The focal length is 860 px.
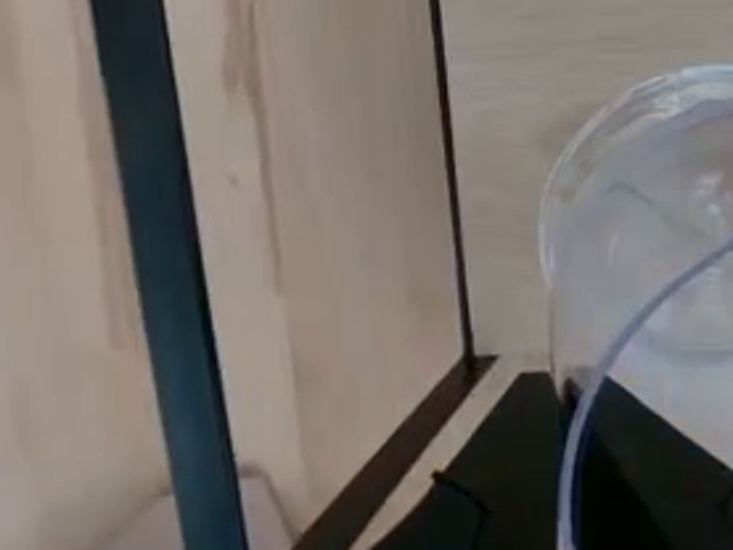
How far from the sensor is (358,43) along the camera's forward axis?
0.288m

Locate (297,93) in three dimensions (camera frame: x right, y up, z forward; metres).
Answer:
(-0.023, 0.063, 0.299)

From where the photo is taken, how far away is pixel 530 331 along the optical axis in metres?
0.248

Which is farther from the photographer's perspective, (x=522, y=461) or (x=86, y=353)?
(x=86, y=353)

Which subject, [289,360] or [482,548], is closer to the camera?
[482,548]

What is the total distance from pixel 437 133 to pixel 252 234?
0.078 m

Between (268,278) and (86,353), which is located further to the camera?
(86,353)

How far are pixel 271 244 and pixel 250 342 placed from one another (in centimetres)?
3.9

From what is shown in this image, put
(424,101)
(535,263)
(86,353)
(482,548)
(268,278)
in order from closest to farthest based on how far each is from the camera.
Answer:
(482,548)
(535,263)
(424,101)
(268,278)
(86,353)

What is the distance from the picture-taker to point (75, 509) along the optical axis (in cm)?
37.2

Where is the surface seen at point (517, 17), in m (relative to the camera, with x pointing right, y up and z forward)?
(0.041, 0.070, 0.228)

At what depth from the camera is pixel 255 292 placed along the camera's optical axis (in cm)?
32.3

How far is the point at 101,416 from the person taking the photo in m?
0.357

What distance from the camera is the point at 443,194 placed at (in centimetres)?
29.3

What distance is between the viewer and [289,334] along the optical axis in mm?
323

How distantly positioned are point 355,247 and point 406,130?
4.5cm

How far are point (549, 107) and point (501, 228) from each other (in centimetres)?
3.7

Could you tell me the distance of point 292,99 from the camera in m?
0.300

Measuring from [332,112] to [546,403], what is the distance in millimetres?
219

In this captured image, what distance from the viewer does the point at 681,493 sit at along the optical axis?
6.9cm

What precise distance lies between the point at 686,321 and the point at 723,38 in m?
0.087

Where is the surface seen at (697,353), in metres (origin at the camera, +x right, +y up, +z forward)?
(0.068, -0.016, 0.169)

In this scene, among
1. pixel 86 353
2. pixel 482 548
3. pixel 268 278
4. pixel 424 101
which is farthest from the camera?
pixel 86 353
